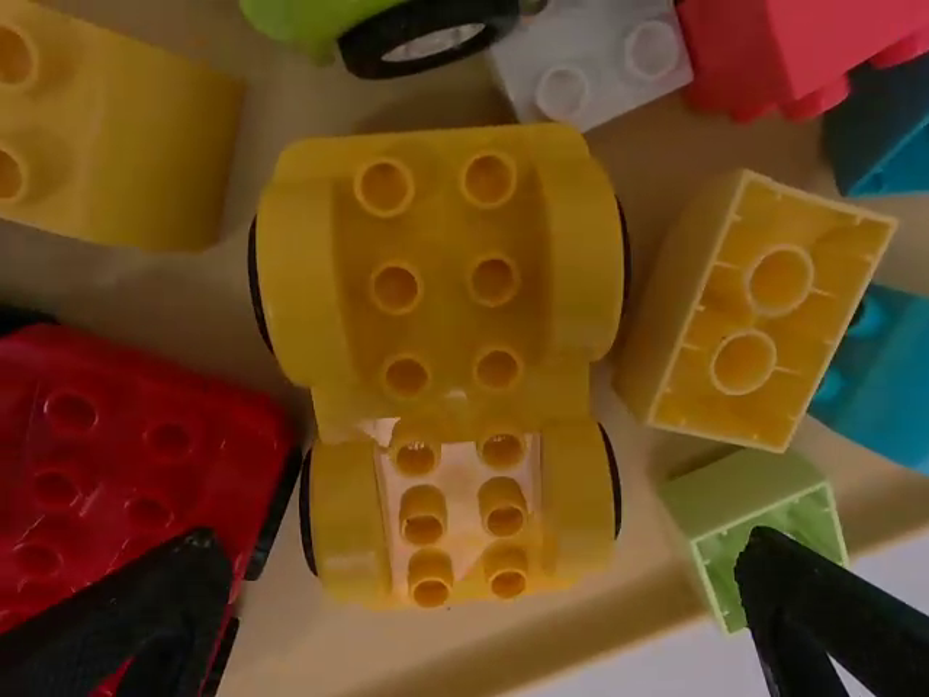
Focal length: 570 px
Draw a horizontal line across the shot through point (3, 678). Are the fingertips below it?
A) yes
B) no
B
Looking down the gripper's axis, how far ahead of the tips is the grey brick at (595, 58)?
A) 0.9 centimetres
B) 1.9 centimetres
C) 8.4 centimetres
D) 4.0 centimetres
D
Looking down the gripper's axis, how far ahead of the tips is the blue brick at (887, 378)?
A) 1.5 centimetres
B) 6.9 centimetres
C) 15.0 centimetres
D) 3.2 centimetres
D
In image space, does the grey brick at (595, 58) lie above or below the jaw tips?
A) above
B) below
A
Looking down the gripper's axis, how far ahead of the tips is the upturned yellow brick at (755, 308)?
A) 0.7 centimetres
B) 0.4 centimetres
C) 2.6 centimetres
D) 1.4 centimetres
C
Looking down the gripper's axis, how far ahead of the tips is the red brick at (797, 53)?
2.0 centimetres
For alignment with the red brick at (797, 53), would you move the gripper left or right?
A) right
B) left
A
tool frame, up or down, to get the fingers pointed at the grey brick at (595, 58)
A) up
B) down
A
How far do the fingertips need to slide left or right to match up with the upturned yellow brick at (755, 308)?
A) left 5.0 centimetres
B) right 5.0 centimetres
B
